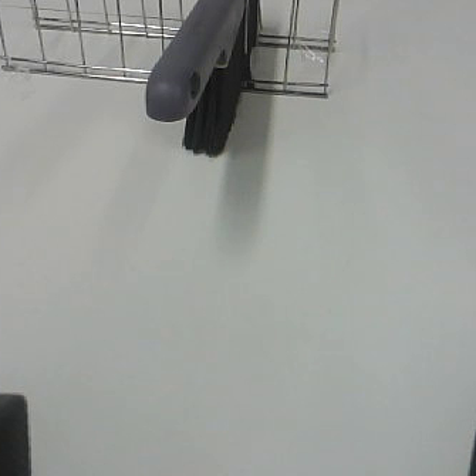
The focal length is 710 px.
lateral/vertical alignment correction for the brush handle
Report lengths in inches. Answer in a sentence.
Correction is 0.9 inches to the left and 1.4 inches up.
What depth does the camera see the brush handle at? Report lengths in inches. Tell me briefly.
Depth: 18.3 inches.
